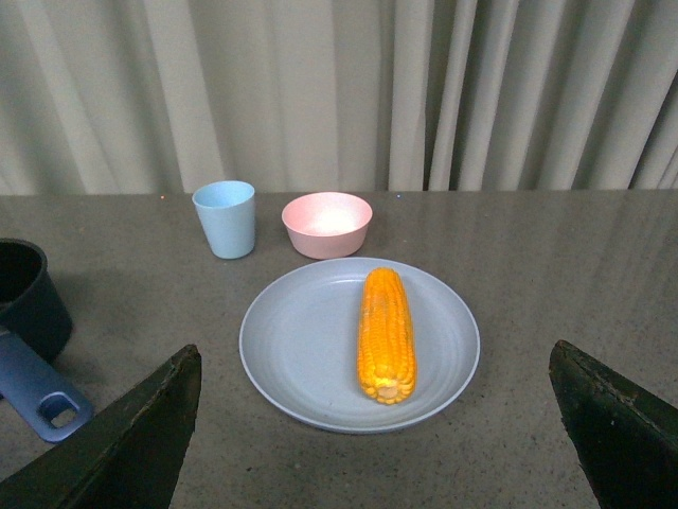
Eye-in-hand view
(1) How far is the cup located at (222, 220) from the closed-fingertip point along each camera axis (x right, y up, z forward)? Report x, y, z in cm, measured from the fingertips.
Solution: (-14.7, 7.0, 40.6)
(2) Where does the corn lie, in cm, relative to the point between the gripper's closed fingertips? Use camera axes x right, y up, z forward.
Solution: (3.1, -5.9, 23.9)
